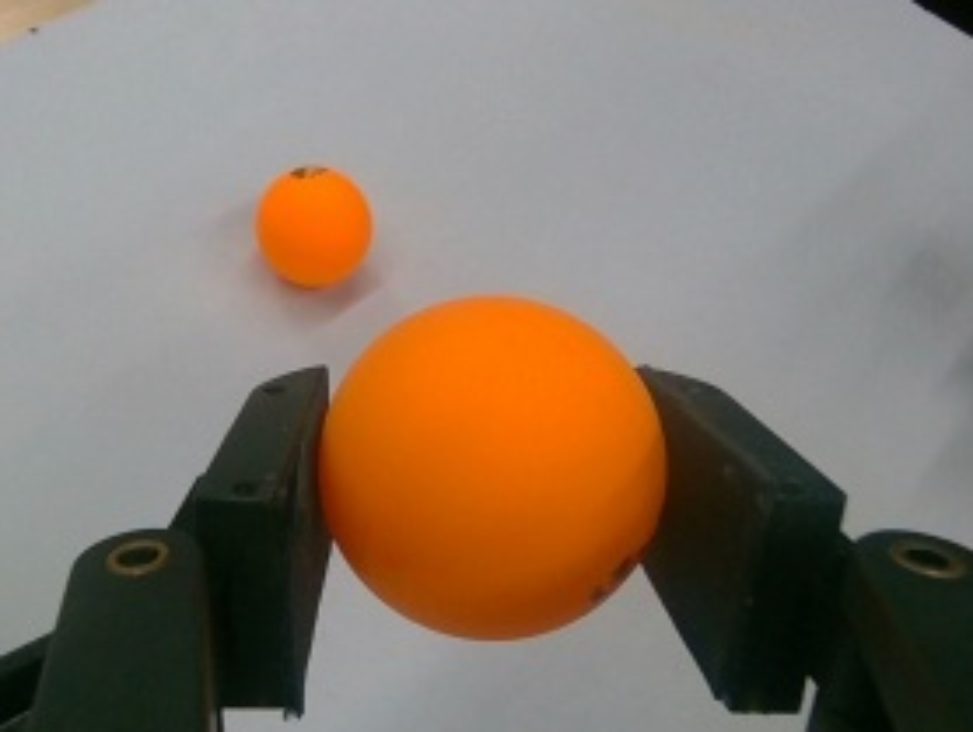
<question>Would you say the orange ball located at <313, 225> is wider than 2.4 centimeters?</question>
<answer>yes</answer>
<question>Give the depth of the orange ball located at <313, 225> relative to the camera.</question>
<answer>0.249 meters</answer>
